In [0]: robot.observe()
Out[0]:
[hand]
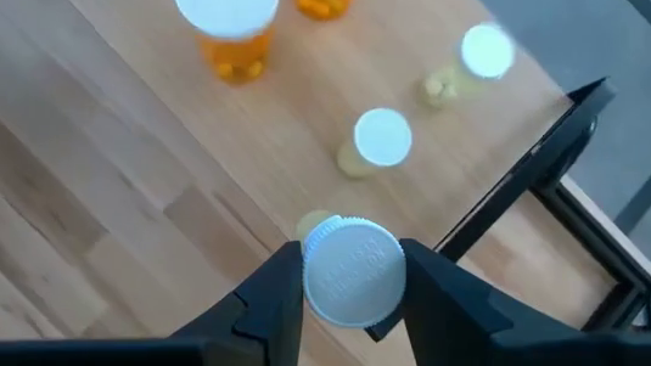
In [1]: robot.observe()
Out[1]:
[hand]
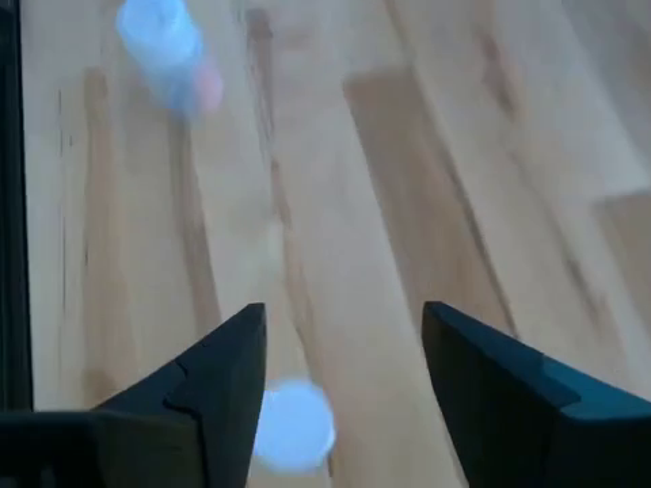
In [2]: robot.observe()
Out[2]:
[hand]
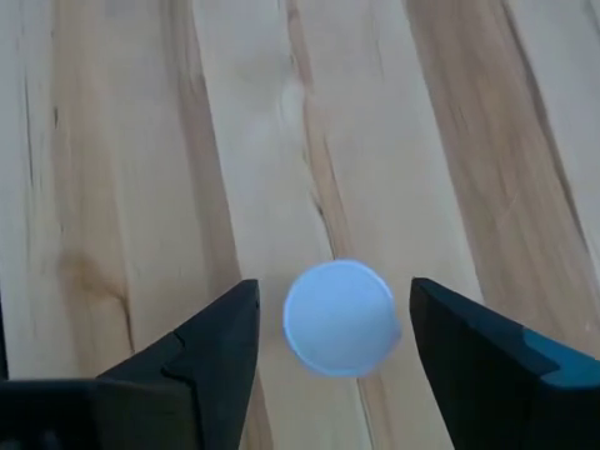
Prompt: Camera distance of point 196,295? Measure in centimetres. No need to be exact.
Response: 16 cm

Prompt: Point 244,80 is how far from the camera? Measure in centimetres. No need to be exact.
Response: 17 cm

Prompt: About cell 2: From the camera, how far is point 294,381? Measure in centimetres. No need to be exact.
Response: 15 cm

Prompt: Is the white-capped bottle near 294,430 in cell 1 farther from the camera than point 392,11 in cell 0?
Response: no

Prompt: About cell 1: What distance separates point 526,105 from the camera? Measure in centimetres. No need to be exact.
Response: 23 cm

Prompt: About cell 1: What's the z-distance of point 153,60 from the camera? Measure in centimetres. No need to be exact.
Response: 19 cm

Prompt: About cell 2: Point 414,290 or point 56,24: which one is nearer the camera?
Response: point 414,290

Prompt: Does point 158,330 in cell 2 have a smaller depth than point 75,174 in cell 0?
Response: yes

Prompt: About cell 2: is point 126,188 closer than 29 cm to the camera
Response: yes

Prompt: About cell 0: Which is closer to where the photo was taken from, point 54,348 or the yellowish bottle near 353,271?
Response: point 54,348

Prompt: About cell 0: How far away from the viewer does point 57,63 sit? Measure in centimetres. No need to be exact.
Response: 36 cm

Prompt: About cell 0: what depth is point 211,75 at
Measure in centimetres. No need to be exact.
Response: 23 cm

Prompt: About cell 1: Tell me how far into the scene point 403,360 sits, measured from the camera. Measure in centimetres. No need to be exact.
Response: 20 cm

